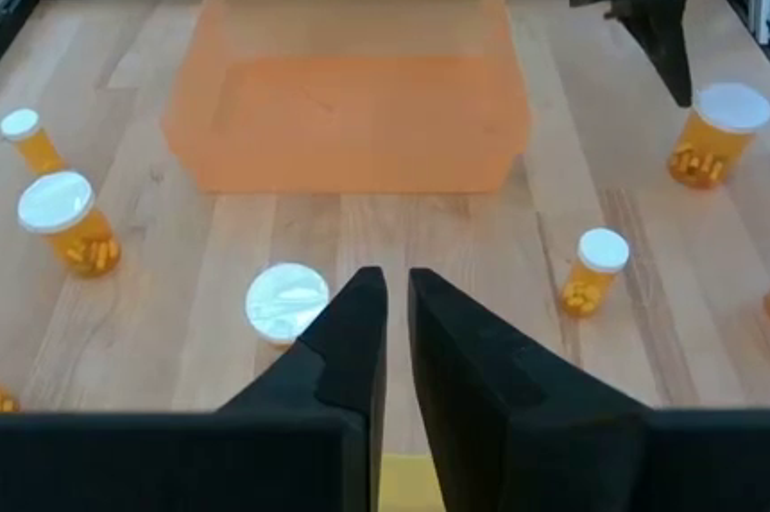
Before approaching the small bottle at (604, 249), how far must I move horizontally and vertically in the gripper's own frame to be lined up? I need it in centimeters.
right 13.2 cm, down 8.1 cm

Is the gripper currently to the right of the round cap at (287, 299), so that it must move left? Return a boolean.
true

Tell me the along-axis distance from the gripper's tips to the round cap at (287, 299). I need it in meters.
around 0.171 m

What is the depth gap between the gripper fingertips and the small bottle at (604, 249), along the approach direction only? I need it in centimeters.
around 19.3 cm

